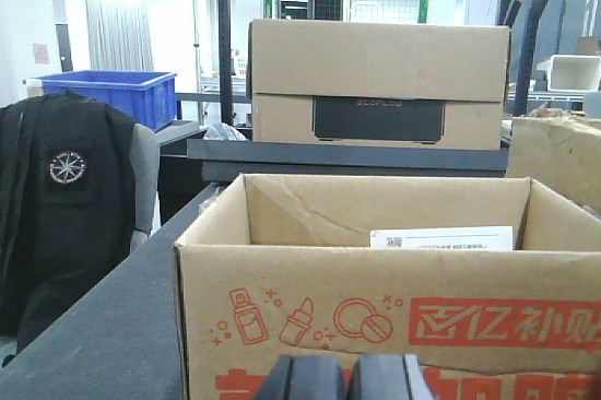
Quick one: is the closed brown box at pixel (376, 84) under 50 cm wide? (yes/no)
Yes
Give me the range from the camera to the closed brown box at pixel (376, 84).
96.1 cm
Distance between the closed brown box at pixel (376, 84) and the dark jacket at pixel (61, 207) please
70.5 cm
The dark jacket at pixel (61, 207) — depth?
114.2 cm
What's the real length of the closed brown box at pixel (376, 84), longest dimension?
46.0 cm
